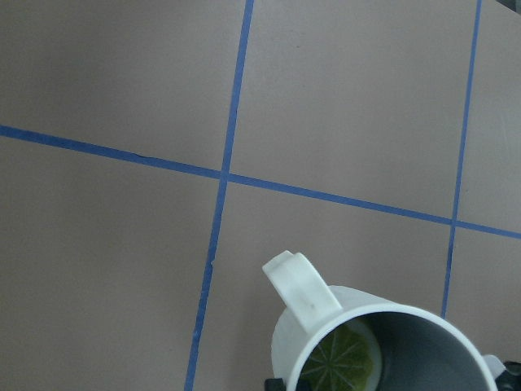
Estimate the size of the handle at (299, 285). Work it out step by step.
True size ≈ 3.8 cm
Edges: (278, 255), (323, 318)
Apparent size = √((323 − 278)² + (318 − 255)²) = 77 px
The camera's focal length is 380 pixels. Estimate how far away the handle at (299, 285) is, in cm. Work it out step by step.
Distance = focal length × true size ÷ apparent size = 380 × 3.8 ÷ 77 = 18.8 cm
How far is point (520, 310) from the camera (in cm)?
67.7
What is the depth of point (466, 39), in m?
0.625
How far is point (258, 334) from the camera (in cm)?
46.6
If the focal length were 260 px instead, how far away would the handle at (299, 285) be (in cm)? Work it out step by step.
Distance = focal length × true size ÷ apparent size = 260 × 3.8 ÷ 77 = 12.8 cm
